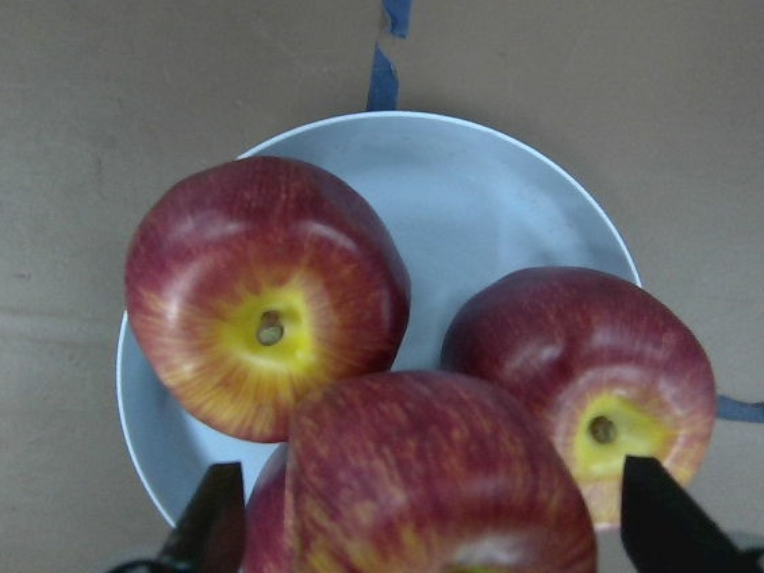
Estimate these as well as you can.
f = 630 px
Could you say whether the apple near <434, 466> or the plate near <475, 195> is closer to the end effector tips? Looks like the apple.
